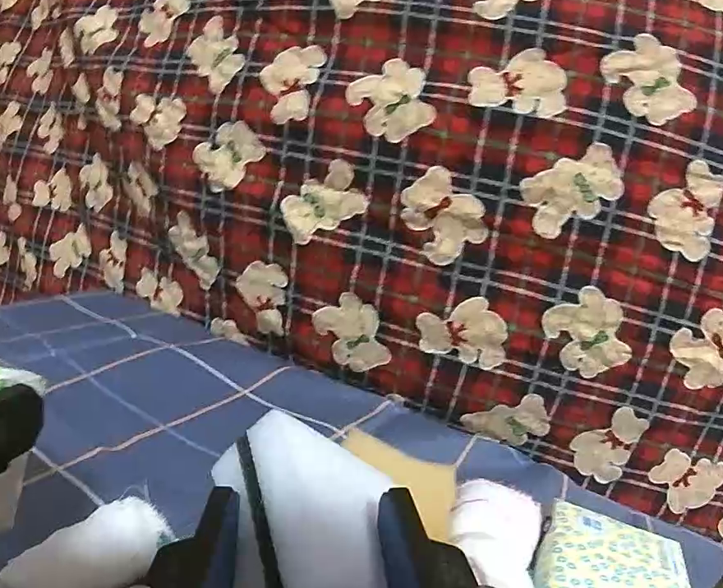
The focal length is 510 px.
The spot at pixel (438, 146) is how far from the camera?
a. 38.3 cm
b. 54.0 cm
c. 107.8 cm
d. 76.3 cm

a

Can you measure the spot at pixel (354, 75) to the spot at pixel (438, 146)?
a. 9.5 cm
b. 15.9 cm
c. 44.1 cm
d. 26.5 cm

a

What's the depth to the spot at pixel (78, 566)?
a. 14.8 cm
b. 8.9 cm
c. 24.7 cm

a

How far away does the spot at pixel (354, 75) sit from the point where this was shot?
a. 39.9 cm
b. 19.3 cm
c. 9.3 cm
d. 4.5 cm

a

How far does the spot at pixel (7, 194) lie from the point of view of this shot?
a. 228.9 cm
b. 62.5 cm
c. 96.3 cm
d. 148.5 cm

b

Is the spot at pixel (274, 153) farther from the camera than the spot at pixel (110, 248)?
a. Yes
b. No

b

